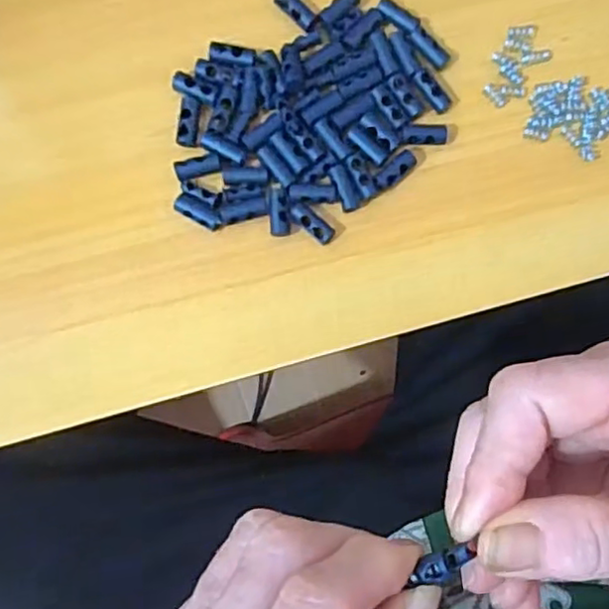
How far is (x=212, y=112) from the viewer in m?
0.274

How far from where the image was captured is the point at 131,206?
0.906 feet

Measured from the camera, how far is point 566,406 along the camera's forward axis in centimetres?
16.2

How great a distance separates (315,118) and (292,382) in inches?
20.49

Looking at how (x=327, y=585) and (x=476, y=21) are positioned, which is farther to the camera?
(x=476, y=21)

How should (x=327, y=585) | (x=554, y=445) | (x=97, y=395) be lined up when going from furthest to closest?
(x=97, y=395)
(x=554, y=445)
(x=327, y=585)

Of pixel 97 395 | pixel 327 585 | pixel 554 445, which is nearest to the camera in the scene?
pixel 327 585

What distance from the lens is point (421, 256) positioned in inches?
10.54

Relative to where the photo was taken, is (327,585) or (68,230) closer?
(327,585)

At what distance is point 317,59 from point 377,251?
8.0 centimetres

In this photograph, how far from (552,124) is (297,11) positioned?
0.115 m

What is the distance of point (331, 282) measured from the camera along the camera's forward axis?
0.882 feet

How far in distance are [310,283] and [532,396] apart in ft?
0.406

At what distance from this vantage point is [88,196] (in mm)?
278

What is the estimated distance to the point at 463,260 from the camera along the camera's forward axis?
0.267 metres

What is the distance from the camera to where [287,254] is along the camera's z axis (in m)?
0.270

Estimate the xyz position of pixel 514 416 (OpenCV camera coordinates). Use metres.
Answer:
(0.057, 0.030, 0.165)

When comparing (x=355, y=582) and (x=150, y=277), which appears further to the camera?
(x=150, y=277)

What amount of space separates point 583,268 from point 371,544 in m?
0.164

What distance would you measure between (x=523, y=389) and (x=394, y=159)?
132 millimetres

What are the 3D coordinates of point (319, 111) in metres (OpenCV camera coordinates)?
(0.008, -0.076, 0.270)

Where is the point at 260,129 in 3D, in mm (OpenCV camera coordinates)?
(-16, -69, 272)

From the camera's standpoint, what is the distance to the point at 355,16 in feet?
0.908
